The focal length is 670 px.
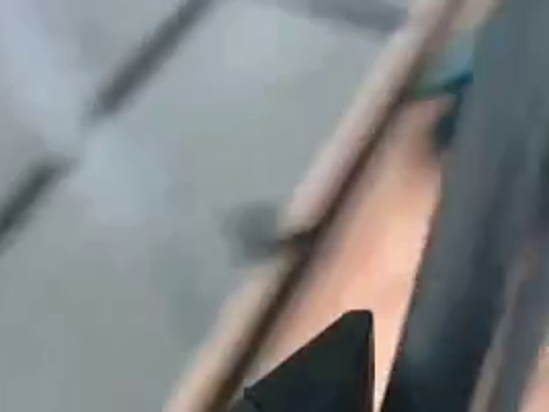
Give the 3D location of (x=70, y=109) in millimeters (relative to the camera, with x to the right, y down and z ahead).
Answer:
(-508, -246, 1856)

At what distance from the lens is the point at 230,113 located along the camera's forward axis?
1.782 meters

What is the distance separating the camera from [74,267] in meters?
1.567

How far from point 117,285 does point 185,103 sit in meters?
0.540

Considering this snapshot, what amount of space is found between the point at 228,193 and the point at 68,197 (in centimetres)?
37.3

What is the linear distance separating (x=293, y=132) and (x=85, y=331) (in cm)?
67.1

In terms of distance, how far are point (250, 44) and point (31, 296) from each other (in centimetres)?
87.7

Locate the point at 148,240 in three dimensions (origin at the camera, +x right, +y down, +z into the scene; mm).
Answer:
(-273, 80, 1584)

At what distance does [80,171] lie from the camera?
1729mm

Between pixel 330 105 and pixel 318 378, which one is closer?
pixel 318 378

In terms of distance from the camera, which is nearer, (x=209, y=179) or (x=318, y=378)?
(x=318, y=378)

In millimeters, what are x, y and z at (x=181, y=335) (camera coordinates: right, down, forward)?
(-184, 267, 1425)

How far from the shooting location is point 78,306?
4.950 ft

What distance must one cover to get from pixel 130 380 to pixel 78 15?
3.808ft

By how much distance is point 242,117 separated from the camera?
1767 mm

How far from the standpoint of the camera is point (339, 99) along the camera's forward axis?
1.764m

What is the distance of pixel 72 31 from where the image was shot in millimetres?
2038

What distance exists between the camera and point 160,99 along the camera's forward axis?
184.1 centimetres

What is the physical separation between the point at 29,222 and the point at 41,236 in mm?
56

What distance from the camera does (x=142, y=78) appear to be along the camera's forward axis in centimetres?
189.5
